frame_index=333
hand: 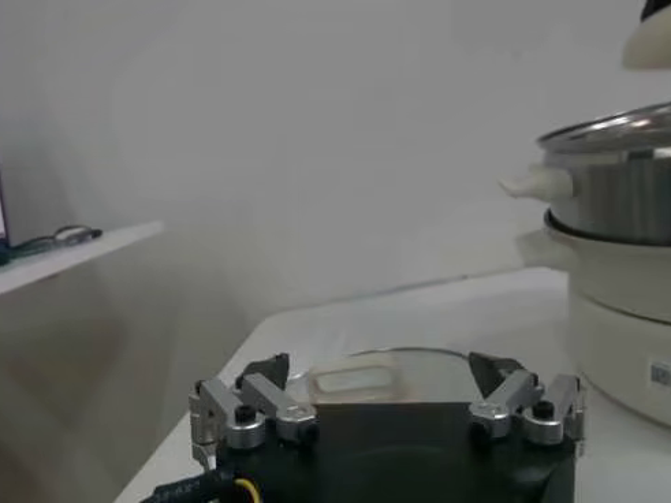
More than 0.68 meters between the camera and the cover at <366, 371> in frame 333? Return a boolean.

False

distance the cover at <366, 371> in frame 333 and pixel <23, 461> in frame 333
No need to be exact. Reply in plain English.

Measured in 3D, the distance from the cover at <366, 371> in frame 333 to pixel <23, 461> in frame 333 is 1.00 meters.

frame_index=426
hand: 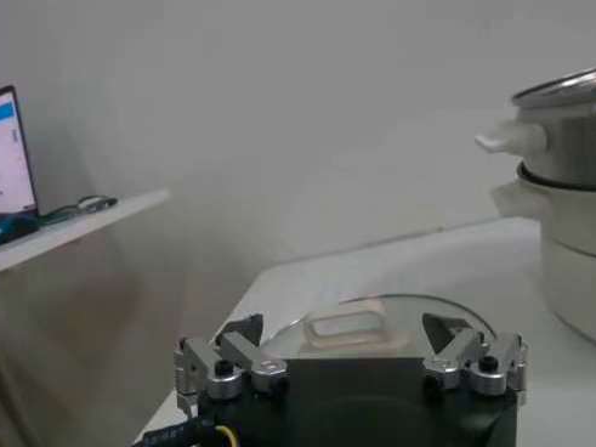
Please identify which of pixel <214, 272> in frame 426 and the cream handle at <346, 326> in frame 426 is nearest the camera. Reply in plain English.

Comparing pixel <214, 272> in frame 426 with the cream handle at <346, 326> in frame 426, the nearer to the camera is the cream handle at <346, 326> in frame 426.

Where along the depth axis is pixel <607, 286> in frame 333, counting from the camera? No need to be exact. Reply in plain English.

From where the picture was taken, pixel <607, 286> in frame 333 is about 0.32 meters away.

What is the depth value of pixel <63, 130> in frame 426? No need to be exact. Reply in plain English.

Looking through the camera, pixel <63, 130> in frame 426 is about 0.84 meters away.

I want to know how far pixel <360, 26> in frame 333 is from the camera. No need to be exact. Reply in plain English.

Judging by eye, pixel <360, 26> in frame 333 is 0.67 meters from the camera.

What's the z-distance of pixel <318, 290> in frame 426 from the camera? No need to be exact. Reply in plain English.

Pixel <318, 290> in frame 426 has a depth from the camera of 0.62 meters.

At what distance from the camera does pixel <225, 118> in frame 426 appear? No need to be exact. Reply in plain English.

The distance between the lens and pixel <225, 118> in frame 426 is 0.75 meters.

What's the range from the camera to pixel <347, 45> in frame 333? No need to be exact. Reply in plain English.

Pixel <347, 45> in frame 333 is at a depth of 0.68 meters.

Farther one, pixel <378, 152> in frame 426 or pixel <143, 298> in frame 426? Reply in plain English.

As for pixel <378, 152> in frame 426 and pixel <143, 298> in frame 426, the farther away is pixel <143, 298> in frame 426.

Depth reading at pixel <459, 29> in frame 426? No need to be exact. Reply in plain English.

The depth at pixel <459, 29> in frame 426 is 0.62 meters.

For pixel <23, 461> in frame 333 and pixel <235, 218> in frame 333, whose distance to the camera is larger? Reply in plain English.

Of pixel <23, 461> in frame 333 and pixel <235, 218> in frame 333, the more remote from the camera is pixel <23, 461> in frame 333.

